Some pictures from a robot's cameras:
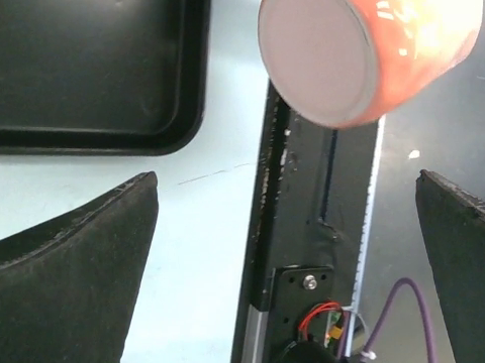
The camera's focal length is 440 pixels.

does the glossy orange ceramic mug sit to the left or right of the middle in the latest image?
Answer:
Right.
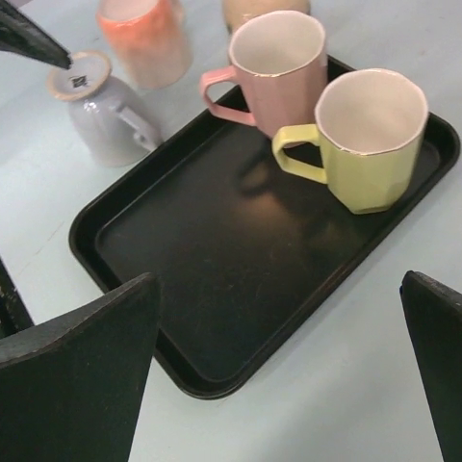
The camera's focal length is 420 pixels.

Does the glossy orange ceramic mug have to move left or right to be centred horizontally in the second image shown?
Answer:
Right.
